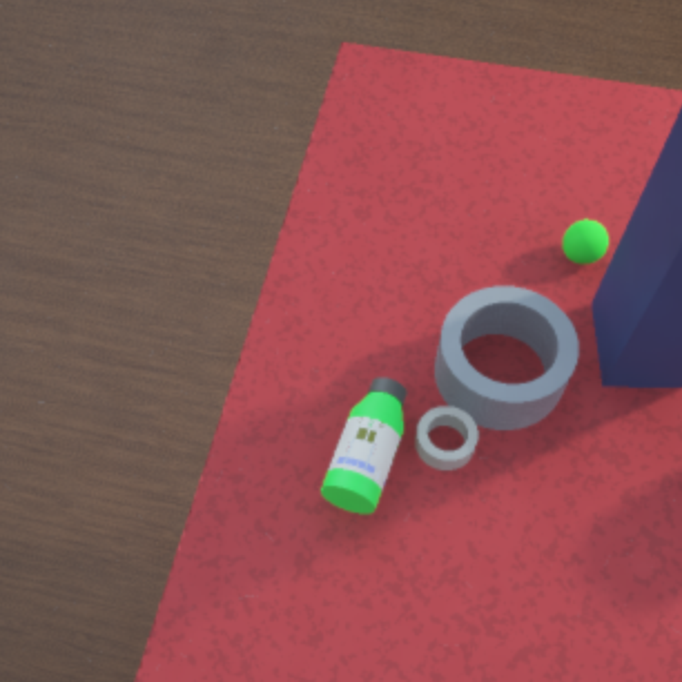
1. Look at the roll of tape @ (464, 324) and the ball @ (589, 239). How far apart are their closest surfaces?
7 cm
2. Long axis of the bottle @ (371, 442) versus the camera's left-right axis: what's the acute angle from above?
71 degrees
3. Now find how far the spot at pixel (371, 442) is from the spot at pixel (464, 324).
13 cm
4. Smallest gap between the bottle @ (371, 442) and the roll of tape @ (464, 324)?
3 cm
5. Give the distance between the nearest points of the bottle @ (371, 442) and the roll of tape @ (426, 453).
1 cm
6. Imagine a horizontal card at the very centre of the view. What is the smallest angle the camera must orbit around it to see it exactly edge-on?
58 degrees
